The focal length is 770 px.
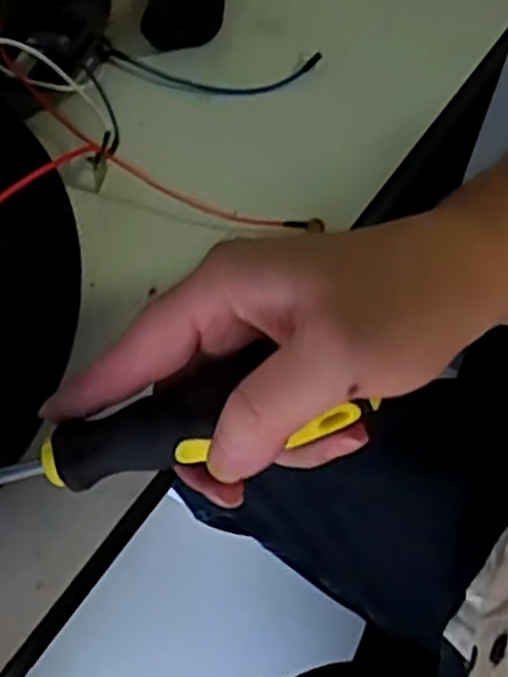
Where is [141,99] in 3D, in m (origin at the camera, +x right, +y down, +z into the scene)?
(-0.056, -0.119, 0.377)

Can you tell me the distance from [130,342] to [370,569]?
13.97 inches

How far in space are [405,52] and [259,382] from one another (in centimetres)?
26.9

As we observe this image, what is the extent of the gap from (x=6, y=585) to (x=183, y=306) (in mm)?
145

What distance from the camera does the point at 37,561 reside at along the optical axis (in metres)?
0.29

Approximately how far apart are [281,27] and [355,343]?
266mm

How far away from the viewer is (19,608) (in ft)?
0.94

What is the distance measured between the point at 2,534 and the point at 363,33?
0.987 ft

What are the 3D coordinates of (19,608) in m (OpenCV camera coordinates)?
(-0.088, 0.100, 0.286)

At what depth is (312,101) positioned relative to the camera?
0.38 m

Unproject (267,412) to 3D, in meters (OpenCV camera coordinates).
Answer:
(0.003, 0.019, 0.201)

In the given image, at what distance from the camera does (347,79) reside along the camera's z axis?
0.38 m

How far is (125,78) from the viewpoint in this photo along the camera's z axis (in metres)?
0.38

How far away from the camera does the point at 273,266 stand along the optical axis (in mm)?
209

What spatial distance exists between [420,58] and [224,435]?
0.907ft

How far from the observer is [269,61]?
0.40 metres

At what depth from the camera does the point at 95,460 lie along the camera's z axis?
0.24 metres

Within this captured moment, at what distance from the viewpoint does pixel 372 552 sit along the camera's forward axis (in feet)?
1.71
